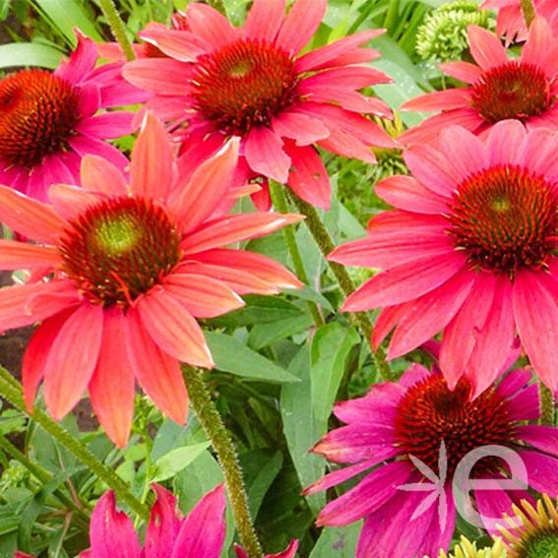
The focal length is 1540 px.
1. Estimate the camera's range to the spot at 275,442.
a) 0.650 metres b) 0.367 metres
a)
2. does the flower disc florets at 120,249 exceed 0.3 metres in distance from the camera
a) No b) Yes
b)
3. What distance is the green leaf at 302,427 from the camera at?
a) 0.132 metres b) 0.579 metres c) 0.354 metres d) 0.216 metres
b)
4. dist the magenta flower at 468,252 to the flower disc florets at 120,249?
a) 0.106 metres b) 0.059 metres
a)
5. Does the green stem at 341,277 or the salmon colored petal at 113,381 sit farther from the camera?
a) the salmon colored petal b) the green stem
b)
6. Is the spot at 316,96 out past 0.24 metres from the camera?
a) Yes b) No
a)
